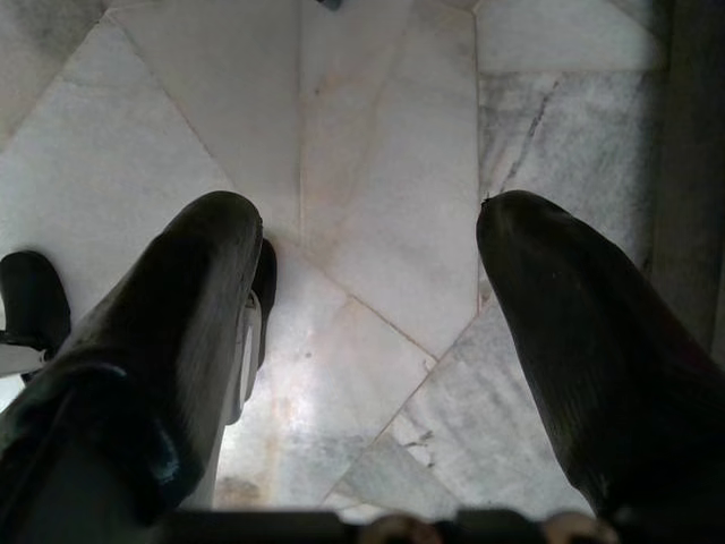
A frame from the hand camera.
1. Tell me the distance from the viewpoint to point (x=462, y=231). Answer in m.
0.629 m
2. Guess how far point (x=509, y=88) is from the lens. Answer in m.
0.620 m
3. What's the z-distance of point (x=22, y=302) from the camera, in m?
0.586 m
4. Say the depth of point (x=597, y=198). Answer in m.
0.644 m
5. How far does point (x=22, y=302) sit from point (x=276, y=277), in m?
0.326 m
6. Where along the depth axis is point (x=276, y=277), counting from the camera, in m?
0.624 m
